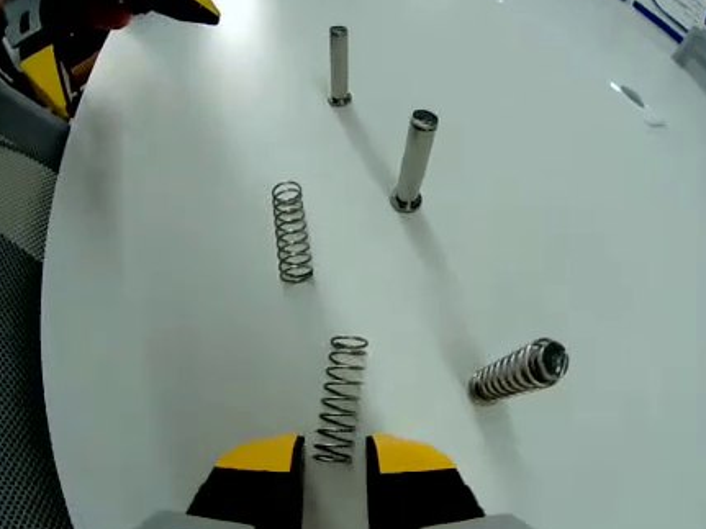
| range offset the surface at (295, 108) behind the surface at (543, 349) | 128 millimeters |
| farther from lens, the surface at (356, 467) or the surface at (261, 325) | The surface at (261, 325) |
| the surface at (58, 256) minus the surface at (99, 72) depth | -112 millimeters |
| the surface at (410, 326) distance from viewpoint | 147 millimeters |
